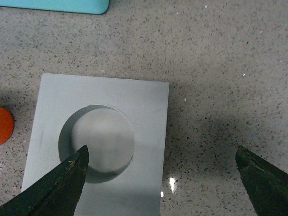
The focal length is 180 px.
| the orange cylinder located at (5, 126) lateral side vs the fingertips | left |
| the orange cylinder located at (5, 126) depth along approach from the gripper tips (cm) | 8 |
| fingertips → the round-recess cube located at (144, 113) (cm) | 3 |
